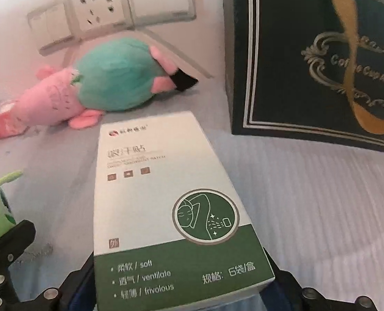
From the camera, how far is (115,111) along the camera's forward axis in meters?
0.277

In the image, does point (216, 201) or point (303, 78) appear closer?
point (216, 201)

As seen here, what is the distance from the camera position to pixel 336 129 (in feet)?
0.664

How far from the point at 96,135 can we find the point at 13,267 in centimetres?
17.9

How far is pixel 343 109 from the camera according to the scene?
186 millimetres

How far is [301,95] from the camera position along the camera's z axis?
189 millimetres

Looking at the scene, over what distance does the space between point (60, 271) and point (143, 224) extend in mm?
106

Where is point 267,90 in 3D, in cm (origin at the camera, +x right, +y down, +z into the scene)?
(7.2, -6.5, 19.2)

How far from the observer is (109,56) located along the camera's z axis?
222 millimetres

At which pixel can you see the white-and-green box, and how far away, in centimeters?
(170,218), 9.6 centimeters

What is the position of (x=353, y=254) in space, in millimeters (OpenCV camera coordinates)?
(134, 71, 122)

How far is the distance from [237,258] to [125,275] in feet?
0.158

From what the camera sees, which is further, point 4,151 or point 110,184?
point 4,151

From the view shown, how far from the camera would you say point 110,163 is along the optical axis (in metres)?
0.125

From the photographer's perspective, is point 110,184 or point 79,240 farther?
point 79,240

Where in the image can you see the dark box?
(340, 60)

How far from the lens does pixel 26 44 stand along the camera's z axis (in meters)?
0.259

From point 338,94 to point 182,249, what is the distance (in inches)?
8.22

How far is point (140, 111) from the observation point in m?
0.270
